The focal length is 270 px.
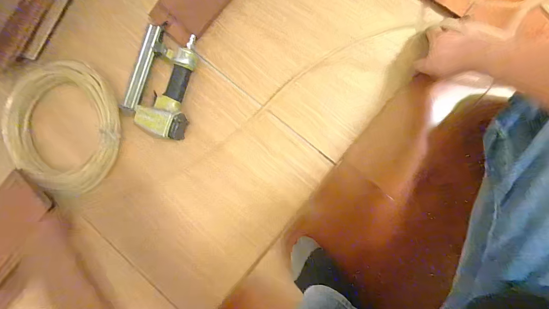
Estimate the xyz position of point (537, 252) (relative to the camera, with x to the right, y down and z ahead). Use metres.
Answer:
(0.331, 0.124, 0.334)

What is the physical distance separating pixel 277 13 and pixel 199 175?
406mm

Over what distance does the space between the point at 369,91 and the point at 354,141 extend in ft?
0.36

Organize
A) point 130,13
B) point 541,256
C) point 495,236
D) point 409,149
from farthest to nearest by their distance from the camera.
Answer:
point 130,13
point 409,149
point 495,236
point 541,256

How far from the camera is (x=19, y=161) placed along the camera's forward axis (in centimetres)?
67.4

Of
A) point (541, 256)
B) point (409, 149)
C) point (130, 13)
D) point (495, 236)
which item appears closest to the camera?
point (541, 256)

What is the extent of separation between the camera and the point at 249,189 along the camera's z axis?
0.60m

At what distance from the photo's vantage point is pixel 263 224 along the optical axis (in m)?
0.59

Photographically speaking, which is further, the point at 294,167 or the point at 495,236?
the point at 294,167

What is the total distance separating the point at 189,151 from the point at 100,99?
0.858 feet

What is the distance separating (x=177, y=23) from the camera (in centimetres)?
61.0

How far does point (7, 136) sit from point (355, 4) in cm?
89.4

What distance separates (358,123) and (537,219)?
32.0 centimetres

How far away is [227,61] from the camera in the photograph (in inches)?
24.18

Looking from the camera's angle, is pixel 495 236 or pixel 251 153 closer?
pixel 495 236

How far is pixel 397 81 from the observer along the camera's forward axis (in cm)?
56.1

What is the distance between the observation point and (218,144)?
24.22 inches

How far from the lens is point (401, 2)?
0.55 meters

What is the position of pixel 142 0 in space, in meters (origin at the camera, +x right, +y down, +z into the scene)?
(-0.322, -0.374, 0.645)

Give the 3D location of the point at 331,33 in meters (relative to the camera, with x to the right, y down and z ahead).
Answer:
(0.122, -0.261, 0.572)

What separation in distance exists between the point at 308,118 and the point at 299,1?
26.0cm

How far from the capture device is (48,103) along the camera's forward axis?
80.1 cm

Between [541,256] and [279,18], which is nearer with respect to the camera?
[541,256]
